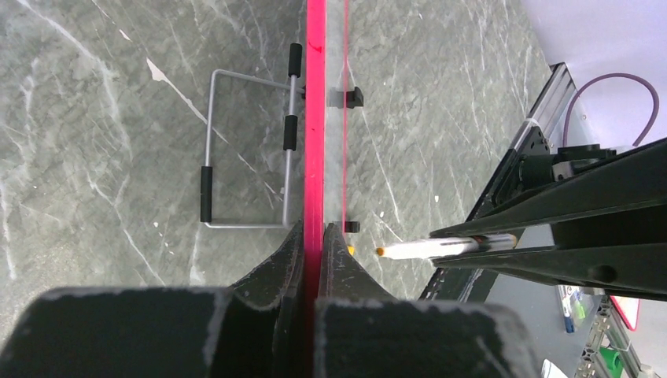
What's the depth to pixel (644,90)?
661 mm
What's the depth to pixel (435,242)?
186 mm
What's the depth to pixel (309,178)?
113 mm
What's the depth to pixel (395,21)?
460 mm
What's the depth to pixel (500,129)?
590 mm
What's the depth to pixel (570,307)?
700 mm
